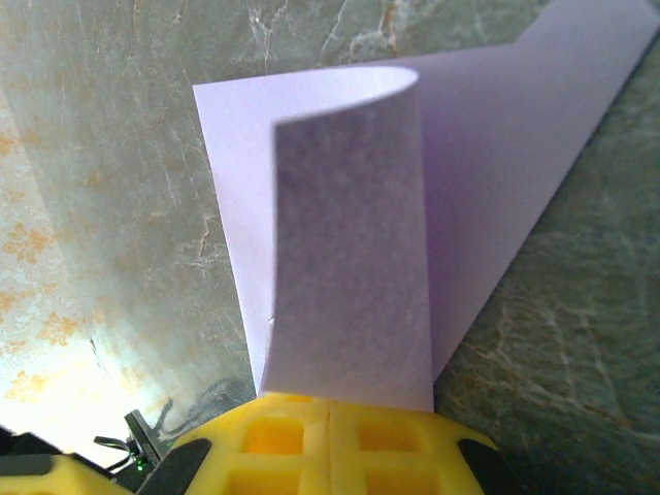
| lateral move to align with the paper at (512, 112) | right 2.0cm |
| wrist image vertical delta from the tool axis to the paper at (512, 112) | up 6.6cm |
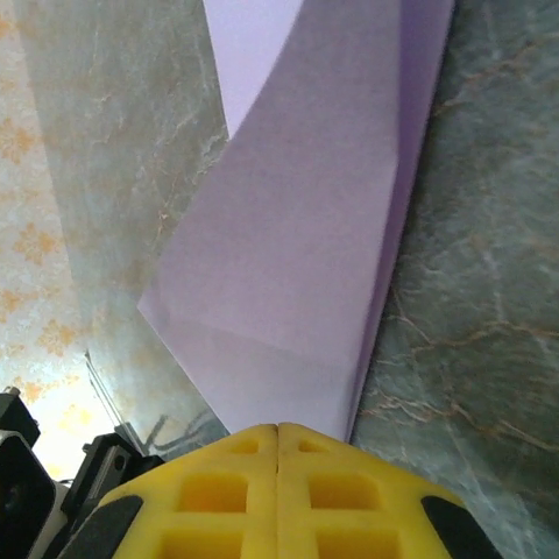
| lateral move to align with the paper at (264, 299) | left 0.5cm |
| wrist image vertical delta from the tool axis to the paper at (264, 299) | up 0.8cm |
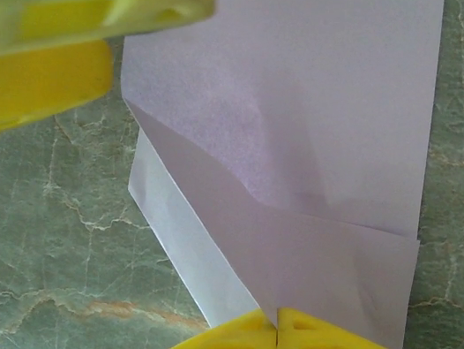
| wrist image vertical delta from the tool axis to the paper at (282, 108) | up 4.9cm |
